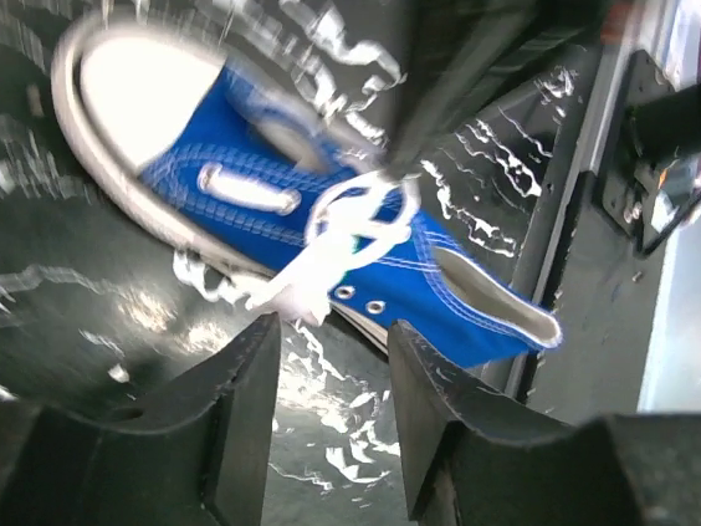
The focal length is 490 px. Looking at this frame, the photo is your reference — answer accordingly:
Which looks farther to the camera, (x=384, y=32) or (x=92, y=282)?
(x=384, y=32)

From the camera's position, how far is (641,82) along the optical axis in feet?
1.524

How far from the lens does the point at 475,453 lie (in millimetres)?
58

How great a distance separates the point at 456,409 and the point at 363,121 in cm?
24.6

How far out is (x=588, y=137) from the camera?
432 millimetres

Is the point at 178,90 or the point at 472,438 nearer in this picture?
the point at 472,438

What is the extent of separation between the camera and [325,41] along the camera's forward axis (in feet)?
0.964

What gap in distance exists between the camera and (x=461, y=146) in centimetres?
34.1

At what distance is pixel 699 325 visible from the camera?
0.464 meters

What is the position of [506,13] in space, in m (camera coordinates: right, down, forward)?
(0.042, -0.068, 0.132)

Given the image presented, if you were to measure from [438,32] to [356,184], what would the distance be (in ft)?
0.240

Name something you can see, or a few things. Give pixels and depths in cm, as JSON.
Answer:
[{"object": "shoe", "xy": [281, 189], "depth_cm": 20.3}]

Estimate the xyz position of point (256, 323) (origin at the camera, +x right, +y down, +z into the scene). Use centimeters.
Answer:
(-2.7, 1.7, 13.7)

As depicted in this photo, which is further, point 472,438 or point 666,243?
point 666,243

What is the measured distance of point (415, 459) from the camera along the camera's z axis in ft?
0.332

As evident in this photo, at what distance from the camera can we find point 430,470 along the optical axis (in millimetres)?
85

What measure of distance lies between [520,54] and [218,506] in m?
0.160

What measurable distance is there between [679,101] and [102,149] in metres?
0.438
